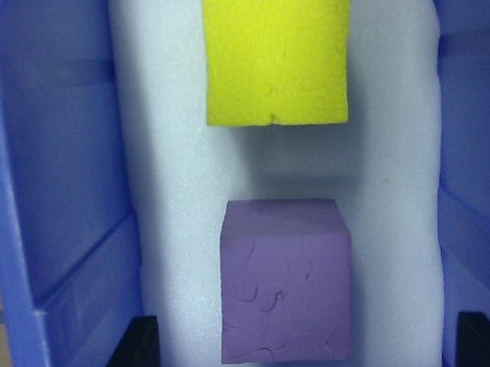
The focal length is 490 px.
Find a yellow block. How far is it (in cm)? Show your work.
Pixel: (276, 30)
Endpoints: (207, 52), (345, 49)
Apparent size = √((345 − 207)² + (52 − 49)²) = 138 px
True size ≈ 5.6 cm
Distance from the camera = focal length × true size / apparent size = 490 × 5.6 / 138 = 19.9 cm
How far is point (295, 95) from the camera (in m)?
0.198
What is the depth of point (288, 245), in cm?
21.1
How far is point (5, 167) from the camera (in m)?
0.163
